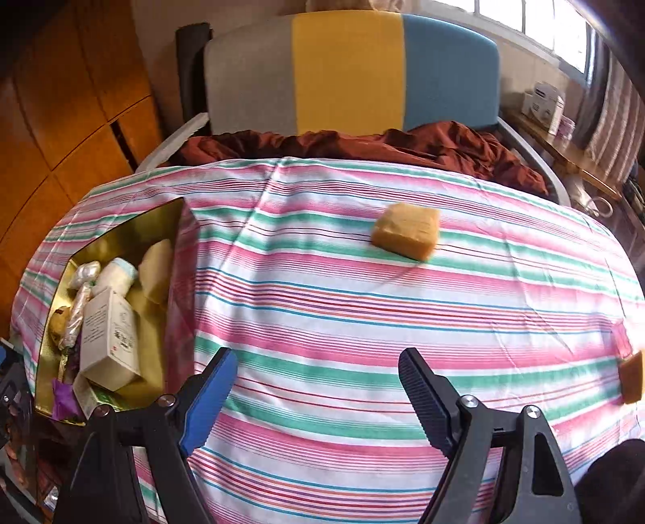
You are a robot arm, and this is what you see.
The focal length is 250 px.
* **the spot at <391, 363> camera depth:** 19.9 cm
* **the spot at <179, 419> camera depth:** 6.3 cm
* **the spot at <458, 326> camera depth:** 21.2 cm
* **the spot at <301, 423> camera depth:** 17.3 cm
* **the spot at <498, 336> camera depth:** 20.1 cm
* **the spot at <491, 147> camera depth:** 45.4 cm
